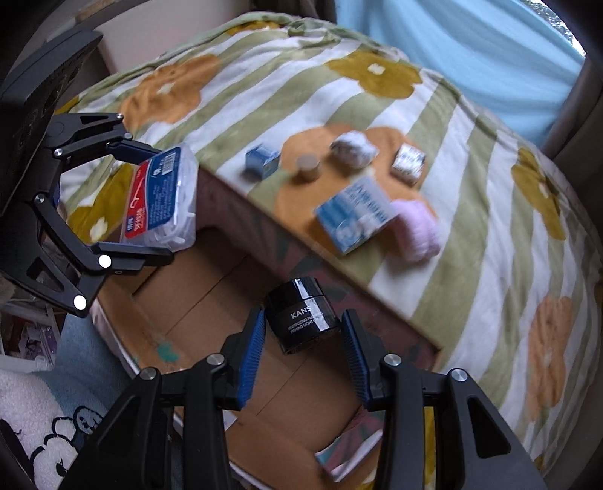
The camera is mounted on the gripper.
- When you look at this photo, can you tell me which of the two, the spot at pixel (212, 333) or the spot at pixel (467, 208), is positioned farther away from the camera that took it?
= spot at pixel (467, 208)
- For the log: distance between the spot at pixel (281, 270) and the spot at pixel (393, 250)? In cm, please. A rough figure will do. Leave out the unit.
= 14
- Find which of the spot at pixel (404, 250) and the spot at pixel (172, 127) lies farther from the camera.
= spot at pixel (172, 127)
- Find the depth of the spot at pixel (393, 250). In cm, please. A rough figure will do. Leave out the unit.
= 27
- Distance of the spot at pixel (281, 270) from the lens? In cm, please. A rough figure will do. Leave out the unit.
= 24
